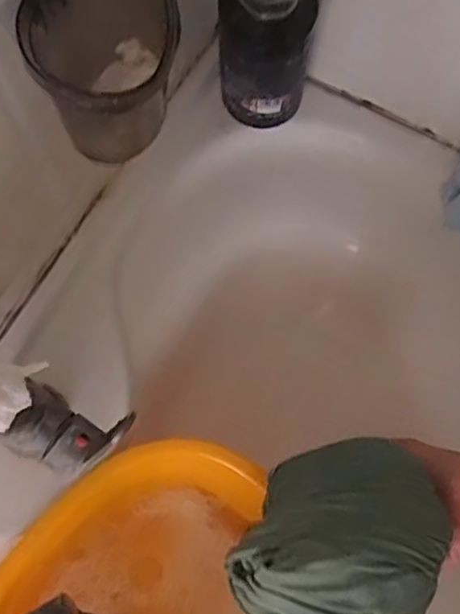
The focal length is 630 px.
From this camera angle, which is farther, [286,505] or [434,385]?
[434,385]

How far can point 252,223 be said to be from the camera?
2.217 feet

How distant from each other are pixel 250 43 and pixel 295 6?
0.045 meters

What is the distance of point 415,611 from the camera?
1.311 ft

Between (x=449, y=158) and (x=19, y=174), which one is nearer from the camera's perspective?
(x=19, y=174)

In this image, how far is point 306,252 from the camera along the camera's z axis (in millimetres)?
669

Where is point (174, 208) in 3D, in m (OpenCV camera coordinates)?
(-0.059, -0.107, 0.696)

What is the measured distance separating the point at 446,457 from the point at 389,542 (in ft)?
0.332

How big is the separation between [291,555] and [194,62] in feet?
1.476

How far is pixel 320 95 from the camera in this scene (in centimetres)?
63.9

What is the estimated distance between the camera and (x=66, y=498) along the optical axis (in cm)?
49.1

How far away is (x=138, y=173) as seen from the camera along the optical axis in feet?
2.253

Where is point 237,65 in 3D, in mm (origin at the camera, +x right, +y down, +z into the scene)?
(7, -205, 548)

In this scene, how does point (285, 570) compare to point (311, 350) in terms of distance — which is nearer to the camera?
point (285, 570)

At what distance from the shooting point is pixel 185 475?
0.541 metres

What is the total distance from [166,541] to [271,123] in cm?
40.3

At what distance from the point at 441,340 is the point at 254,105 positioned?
0.988 ft

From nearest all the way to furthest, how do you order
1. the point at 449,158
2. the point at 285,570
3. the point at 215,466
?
the point at 285,570
the point at 215,466
the point at 449,158

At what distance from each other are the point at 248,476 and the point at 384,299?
24.5 centimetres

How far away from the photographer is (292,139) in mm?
624

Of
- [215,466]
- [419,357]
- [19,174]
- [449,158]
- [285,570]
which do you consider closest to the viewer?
[285,570]

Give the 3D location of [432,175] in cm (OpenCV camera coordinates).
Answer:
(18.9, -12.3, 58.9)

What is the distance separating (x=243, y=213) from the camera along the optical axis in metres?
0.673
